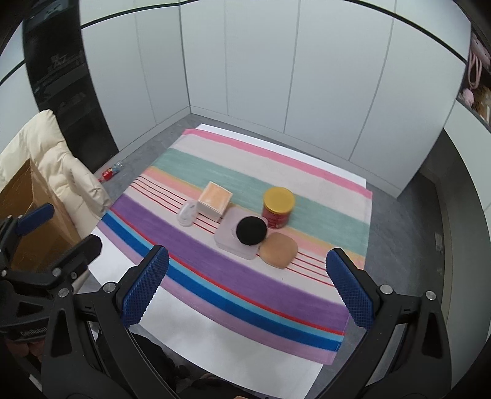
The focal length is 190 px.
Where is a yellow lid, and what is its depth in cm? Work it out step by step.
Pixel: (278, 198)
Edges: (263, 200), (295, 200)
Apparent span = 295 − 263 = 32 px
Actual span ≈ 5.5 cm
Distance = focal length × actual span ÷ apparent span = 190 × 5.5 ÷ 32 = 32.7 cm
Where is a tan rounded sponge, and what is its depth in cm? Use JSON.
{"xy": [278, 249], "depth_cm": 31.2}
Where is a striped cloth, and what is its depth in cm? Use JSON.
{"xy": [294, 311], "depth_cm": 25.8}
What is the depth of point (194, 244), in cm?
33.2
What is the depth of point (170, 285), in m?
0.279
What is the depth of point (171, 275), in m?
0.292
